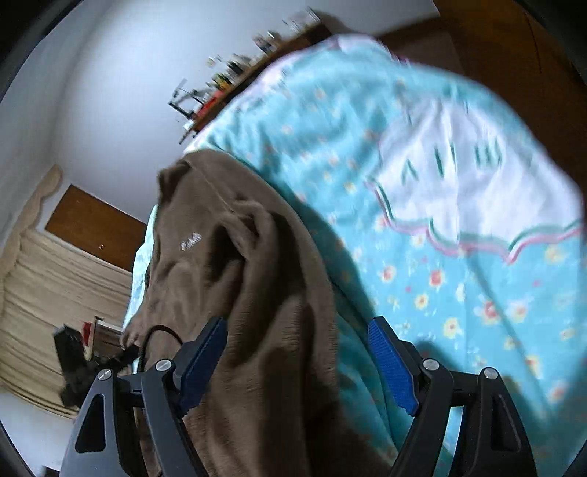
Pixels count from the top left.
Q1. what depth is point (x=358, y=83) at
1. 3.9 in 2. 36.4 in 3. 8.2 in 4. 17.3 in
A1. 3

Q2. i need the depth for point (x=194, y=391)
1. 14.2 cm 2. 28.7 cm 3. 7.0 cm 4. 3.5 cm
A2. 3

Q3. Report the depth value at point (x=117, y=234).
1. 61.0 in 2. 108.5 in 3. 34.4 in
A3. 2

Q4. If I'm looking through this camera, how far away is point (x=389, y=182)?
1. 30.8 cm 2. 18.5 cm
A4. 2

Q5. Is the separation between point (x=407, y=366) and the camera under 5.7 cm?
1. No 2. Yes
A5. 1

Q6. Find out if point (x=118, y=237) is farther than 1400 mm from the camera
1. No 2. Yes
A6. 2

